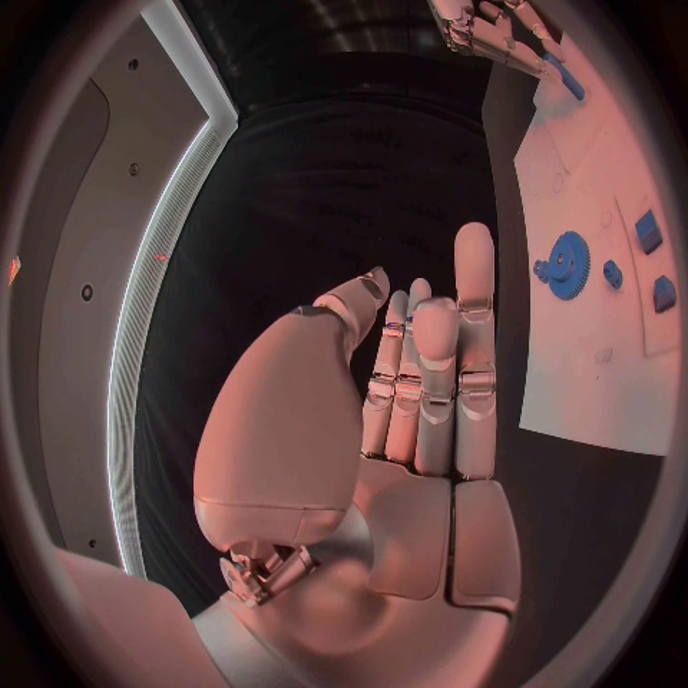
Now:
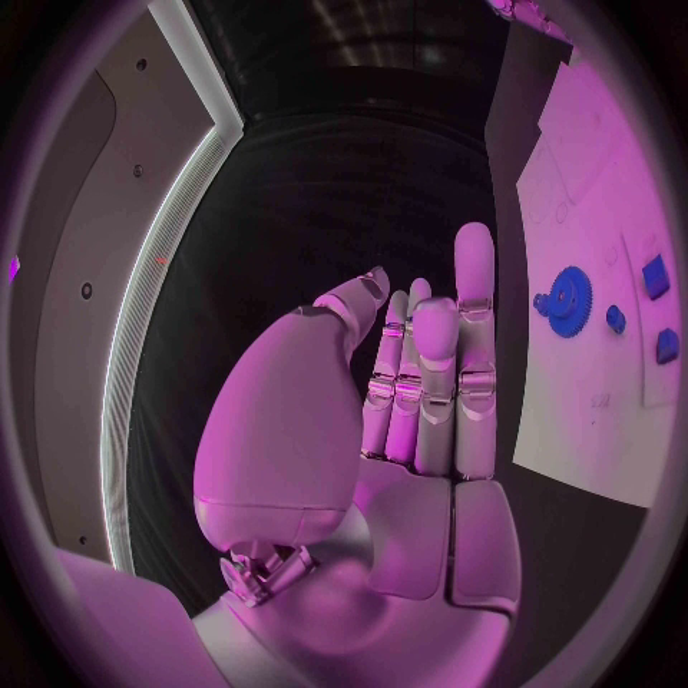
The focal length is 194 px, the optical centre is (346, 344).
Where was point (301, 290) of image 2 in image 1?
[304, 276]
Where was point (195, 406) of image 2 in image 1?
[200, 399]
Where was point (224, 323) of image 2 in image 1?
[227, 314]
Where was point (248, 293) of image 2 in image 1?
[250, 283]
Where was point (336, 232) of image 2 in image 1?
[336, 218]
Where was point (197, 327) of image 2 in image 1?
[199, 321]
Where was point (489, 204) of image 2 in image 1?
[488, 183]
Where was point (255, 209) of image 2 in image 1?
[254, 201]
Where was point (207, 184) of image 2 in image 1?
[203, 179]
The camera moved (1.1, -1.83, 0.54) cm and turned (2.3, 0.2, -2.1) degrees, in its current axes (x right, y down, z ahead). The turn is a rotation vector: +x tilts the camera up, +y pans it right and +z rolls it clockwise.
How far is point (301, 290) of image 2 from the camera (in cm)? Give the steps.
In image 1: (304, 276)
Lens distortion: too large to triangulate
Depth ≈ 64.2 cm
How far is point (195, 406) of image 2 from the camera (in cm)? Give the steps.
In image 1: (200, 399)
Lens distortion: too large to triangulate
Depth ≈ 71.2 cm
